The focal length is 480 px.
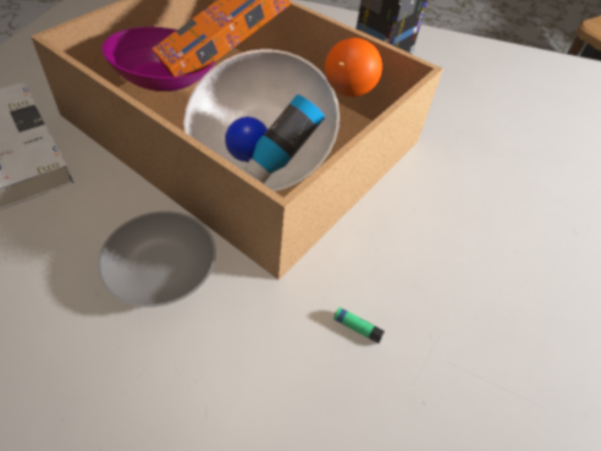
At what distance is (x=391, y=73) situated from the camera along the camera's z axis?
2.033ft

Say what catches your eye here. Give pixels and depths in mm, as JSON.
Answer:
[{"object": "bowl", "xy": [156, 259], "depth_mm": 513}, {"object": "battery", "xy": [358, 325], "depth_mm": 475}]

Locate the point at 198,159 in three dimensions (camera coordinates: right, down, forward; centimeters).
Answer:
(-10.2, -6.6, 47.0)

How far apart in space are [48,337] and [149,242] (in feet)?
0.441

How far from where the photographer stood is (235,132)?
0.563 meters

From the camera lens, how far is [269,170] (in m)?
0.548

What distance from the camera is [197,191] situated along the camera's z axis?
0.514 metres

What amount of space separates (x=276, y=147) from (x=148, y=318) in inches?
8.91

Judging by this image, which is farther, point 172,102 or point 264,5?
point 172,102

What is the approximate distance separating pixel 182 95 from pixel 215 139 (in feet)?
0.423

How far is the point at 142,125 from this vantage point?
505 mm

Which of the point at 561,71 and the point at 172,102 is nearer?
the point at 172,102

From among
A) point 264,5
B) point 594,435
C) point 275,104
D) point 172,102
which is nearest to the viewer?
point 594,435

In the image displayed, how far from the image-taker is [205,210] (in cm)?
52.9

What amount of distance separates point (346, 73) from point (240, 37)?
0.499 ft

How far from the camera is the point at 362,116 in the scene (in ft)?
2.275

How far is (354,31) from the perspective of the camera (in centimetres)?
61.8

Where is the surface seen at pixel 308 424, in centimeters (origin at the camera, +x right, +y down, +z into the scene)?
(0.6, 17.2, 42.7)
